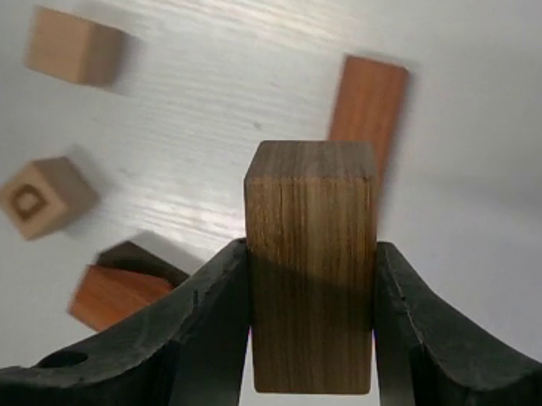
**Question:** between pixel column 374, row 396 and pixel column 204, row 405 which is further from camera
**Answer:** pixel column 374, row 396

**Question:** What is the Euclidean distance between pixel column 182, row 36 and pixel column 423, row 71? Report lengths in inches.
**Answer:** 4.8

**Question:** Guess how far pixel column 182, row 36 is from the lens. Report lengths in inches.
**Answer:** 11.8

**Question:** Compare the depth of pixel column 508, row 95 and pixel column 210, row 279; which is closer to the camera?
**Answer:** pixel column 210, row 279

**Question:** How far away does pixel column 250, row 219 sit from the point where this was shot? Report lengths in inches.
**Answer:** 5.2

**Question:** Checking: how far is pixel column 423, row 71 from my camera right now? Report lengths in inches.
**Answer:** 10.8

